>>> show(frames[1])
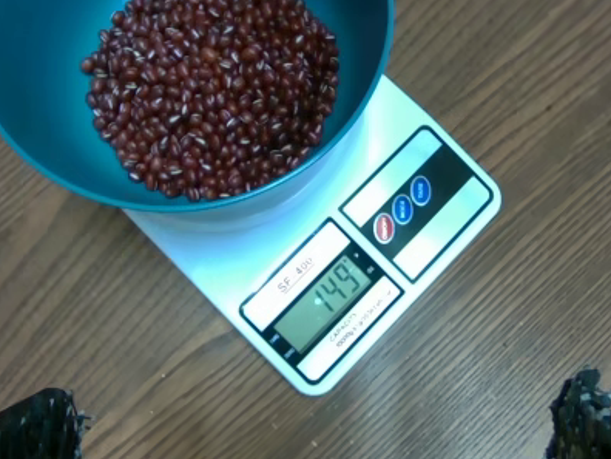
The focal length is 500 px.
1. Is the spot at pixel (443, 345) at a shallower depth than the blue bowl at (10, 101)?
no
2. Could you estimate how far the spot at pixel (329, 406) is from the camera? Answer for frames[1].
about 10.4 inches
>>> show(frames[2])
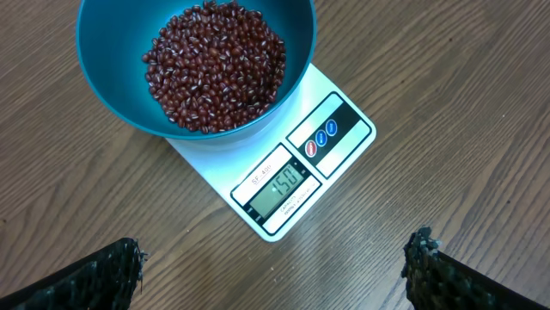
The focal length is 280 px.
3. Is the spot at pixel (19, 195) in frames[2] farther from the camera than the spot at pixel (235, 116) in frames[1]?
yes
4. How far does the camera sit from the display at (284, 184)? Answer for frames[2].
about 10.2 inches
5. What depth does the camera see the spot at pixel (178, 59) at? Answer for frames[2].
about 9.4 inches
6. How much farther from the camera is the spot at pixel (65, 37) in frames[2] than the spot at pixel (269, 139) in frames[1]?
2.6 inches
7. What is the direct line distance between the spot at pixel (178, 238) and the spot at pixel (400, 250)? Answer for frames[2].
about 8.4 inches
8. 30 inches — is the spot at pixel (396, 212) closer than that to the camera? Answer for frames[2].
yes
